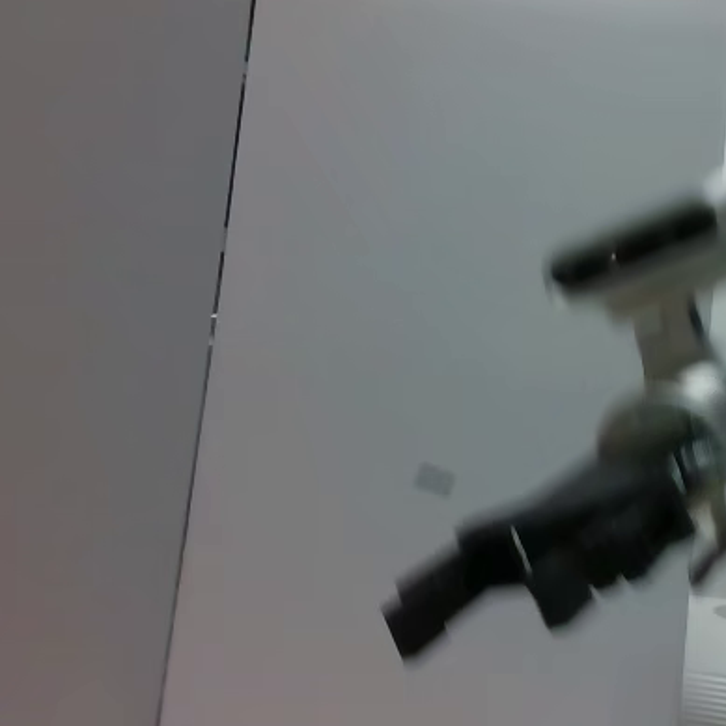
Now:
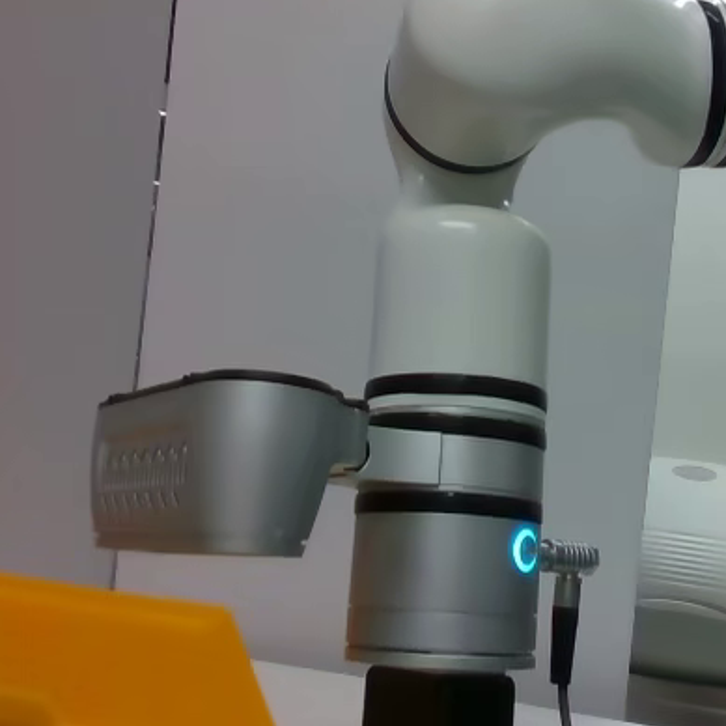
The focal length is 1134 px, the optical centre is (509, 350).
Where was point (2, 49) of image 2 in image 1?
[76, 234]
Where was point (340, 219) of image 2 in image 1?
[384, 380]
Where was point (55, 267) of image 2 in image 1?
[114, 432]
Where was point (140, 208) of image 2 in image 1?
[196, 370]
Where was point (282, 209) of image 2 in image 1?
[329, 371]
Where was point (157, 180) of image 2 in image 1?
[212, 343]
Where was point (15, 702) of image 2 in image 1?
out of view
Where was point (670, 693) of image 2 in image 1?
out of view
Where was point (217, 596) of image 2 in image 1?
out of view
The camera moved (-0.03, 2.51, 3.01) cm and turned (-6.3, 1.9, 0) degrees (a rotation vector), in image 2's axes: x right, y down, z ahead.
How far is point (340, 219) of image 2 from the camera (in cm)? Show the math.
Same point in image 1: (384, 380)
Lens distortion: small
Without the rotation = (384, 380) rotated by (6.3, -1.9, 0) degrees = (345, 255)
Parallax in y = 255 - 219 = 36 px
Pixels from centre = 255 - 350 = -95 px
Depth = (focal length * move down - pixels from centre * move ahead) / parallax = (1134 * 2.51 - (-95) * 3.01) / 36 = (2846.34 - (-285.95)) / 36 = 3132.29 / 36 = 87.0 cm
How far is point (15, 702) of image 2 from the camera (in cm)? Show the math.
Same point in image 1: out of view, so can't triangulate
Depth: about 37.2 cm
